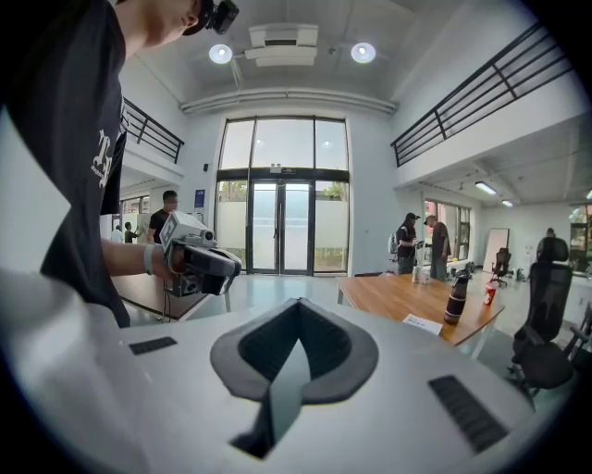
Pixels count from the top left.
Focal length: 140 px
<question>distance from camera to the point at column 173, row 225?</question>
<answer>0.20 m</answer>
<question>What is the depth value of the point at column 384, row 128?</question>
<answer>3.22 m</answer>
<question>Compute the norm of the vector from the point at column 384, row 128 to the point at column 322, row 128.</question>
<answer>1.90 m</answer>
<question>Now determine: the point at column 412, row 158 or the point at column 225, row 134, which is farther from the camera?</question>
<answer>the point at column 225, row 134</answer>
